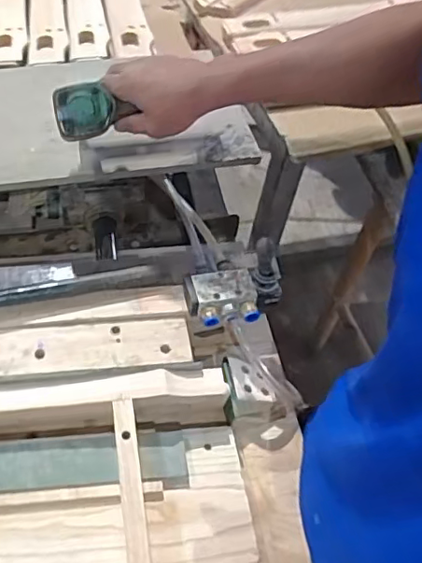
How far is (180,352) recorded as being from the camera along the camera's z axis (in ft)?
1.962

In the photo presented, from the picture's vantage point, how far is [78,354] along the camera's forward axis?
22.73 inches

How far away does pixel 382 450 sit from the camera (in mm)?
379

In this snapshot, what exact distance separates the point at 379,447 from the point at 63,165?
1.607 ft

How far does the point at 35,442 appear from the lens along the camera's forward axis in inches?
22.10

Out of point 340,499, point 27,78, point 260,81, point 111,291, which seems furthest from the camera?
point 27,78

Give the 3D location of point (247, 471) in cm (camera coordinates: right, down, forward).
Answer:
(3.2, 19.9, 60.6)

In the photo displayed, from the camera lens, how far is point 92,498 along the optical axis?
0.545m

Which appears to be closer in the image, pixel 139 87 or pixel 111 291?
pixel 139 87

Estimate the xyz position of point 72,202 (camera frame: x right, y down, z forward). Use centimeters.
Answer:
(-19.1, -10.9, 70.6)

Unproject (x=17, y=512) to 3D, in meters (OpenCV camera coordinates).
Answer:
(-0.195, 0.228, 0.526)

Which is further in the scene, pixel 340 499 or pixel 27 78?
pixel 27 78

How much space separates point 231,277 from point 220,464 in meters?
0.198

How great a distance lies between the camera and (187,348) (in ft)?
1.979

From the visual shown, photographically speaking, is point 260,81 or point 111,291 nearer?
point 260,81

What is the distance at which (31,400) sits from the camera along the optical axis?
0.546 meters

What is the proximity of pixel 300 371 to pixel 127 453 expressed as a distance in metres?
1.146

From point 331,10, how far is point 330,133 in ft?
1.329

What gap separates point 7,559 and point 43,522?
4.5 cm

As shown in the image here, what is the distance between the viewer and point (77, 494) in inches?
21.33

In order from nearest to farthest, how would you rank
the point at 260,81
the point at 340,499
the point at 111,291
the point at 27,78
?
the point at 340,499
the point at 260,81
the point at 111,291
the point at 27,78

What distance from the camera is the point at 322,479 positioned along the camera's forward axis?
1.463ft

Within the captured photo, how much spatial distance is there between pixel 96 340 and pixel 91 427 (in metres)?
0.098
